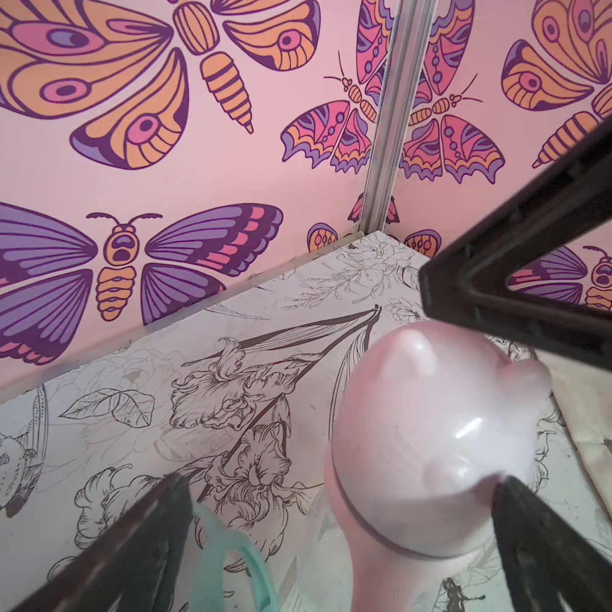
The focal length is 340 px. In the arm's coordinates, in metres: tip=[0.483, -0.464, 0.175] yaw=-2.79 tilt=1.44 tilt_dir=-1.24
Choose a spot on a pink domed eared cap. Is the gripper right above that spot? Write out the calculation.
Pink domed eared cap: pixel (431, 440)
Going straight down, the gripper lands: below the image
Offset right in the image ≈ 0.023 m
Offset up in the image ≈ 0.008 m
Image right, in the arm's axes = (cos(yaw), sin(yaw)) = (cos(-2.79), sin(-2.79)) = (-0.939, -0.344)
Image up, in the arm's axes = (-sin(yaw), cos(yaw)) = (0.344, -0.939)
Move = offset right × image right + offset up × image up = 0.023 × (-0.939, -0.344) + 0.008 × (0.344, -0.939) = (-0.019, -0.015) m
Target = tip + move = (0.483, -0.464) + (-0.019, -0.015) = (0.464, -0.479) m
Distance to move = √((-0.019)² + (-0.015)²) = 0.024 m
Lined up (within 0.02 m)? 0.024 ≥ 0.02, so no
